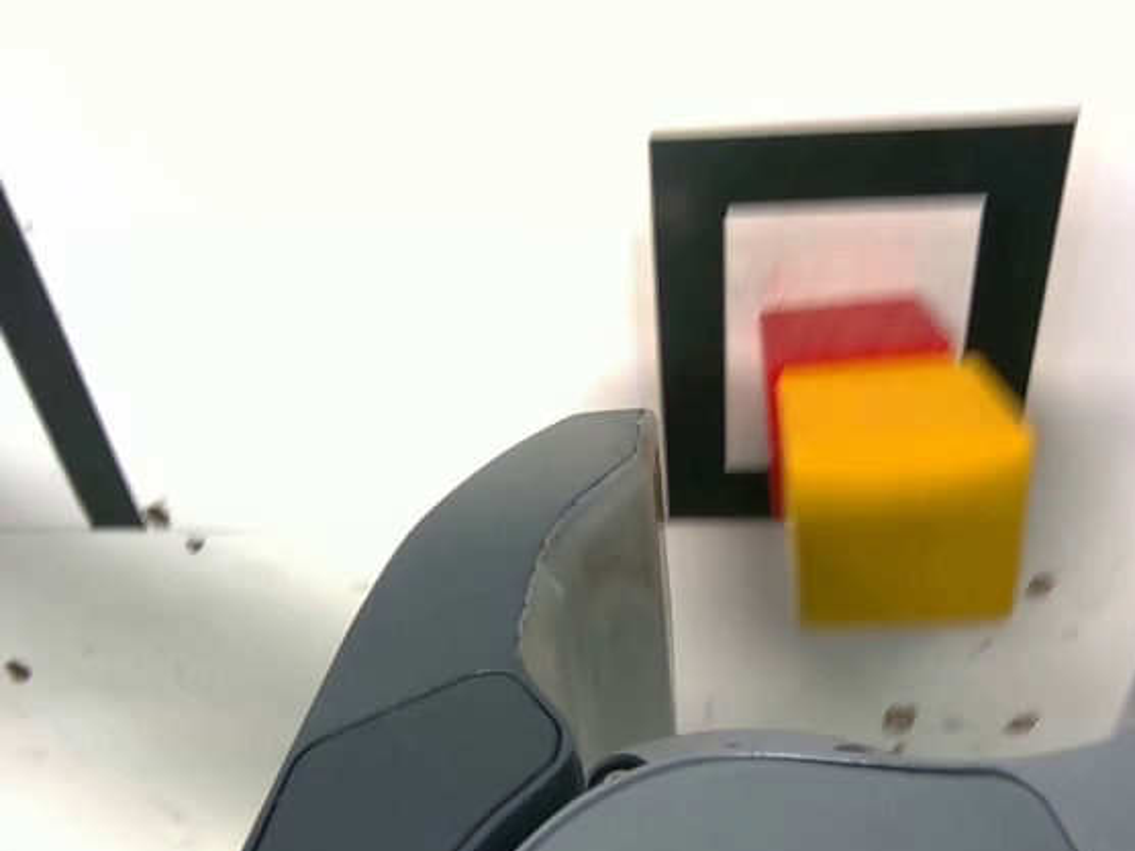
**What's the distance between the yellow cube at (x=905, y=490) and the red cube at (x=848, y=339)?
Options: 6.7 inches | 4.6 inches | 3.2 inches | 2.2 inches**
2.2 inches

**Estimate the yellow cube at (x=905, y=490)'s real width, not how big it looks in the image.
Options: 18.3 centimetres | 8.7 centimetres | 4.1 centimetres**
4.1 centimetres

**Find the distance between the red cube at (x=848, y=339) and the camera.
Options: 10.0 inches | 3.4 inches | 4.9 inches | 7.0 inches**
7.0 inches

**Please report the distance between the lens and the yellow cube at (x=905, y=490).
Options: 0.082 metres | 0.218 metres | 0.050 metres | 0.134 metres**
0.134 metres

